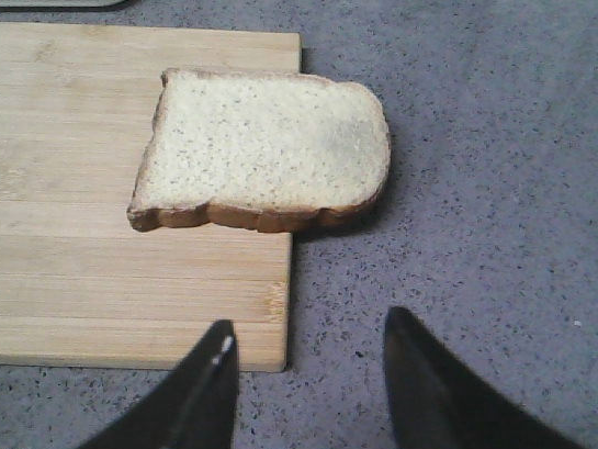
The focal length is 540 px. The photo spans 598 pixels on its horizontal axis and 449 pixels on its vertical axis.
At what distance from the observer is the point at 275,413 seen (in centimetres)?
25.9

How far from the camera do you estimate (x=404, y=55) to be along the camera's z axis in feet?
1.296

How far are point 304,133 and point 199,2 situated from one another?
18.7 centimetres

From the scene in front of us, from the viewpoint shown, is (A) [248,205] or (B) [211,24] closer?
(A) [248,205]

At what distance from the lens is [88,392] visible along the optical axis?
26.5 cm

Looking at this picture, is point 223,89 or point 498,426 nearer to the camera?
point 498,426

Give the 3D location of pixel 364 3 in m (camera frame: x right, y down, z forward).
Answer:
(0.053, -0.176, 0.428)

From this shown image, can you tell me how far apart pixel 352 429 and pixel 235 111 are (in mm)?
186

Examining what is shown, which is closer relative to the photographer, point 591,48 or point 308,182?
point 308,182

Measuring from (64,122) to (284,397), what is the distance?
0.701 ft

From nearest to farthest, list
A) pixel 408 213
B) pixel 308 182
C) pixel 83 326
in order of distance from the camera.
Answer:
pixel 83 326, pixel 308 182, pixel 408 213

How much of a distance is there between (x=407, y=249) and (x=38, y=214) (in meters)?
0.205

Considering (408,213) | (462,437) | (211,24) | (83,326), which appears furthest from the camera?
(211,24)

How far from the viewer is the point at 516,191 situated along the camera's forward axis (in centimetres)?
32.9

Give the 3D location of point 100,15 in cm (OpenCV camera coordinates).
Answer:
(-15.3, -16.0, 41.5)

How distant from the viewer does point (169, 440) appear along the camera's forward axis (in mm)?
71

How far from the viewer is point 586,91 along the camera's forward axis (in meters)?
0.375

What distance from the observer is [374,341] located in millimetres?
278

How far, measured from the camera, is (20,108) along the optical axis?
341mm

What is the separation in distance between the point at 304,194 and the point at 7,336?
0.160 meters

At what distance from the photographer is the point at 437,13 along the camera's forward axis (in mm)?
422

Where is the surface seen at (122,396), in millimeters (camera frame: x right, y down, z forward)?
(-84, 82, 263)

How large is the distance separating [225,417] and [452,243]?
9.27 inches
